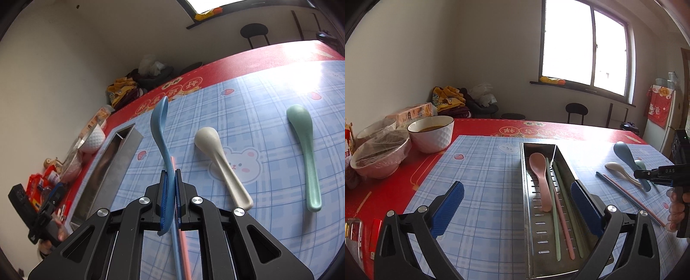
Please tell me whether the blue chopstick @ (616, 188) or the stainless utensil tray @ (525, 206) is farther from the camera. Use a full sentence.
Measured from the camera, the farther of the blue chopstick @ (616, 188) and the stainless utensil tray @ (525, 206) is the blue chopstick.
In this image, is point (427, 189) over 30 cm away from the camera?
Nope.
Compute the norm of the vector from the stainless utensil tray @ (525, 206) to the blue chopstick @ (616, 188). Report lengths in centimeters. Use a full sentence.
Measured in 3D, the distance from the stainless utensil tray @ (525, 206) to the blue chopstick @ (616, 188) is 22.0 cm.
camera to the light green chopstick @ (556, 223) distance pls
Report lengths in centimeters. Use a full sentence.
Along the camera's viewing axis, the light green chopstick @ (556, 223) is 15.9 cm out.
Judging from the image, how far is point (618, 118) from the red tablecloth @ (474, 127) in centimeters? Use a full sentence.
The direct distance between point (618, 118) and the red tablecloth @ (474, 127) works out to 173.3 cm.
